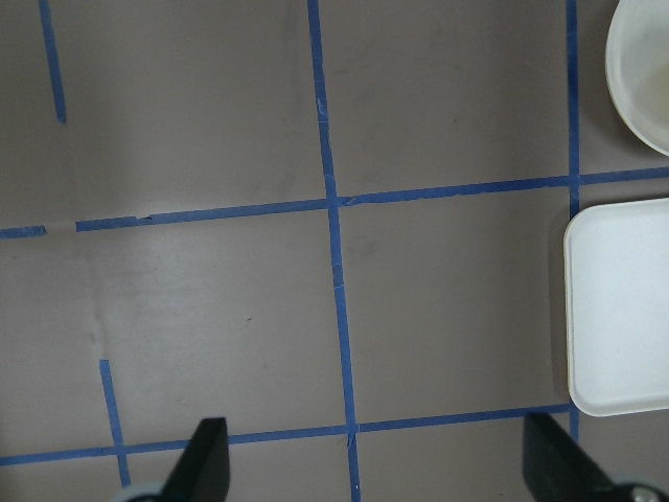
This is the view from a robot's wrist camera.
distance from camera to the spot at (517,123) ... 46.4 cm
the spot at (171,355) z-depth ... 49.9 cm
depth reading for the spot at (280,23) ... 44.4 cm
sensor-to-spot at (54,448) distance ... 51.6 cm
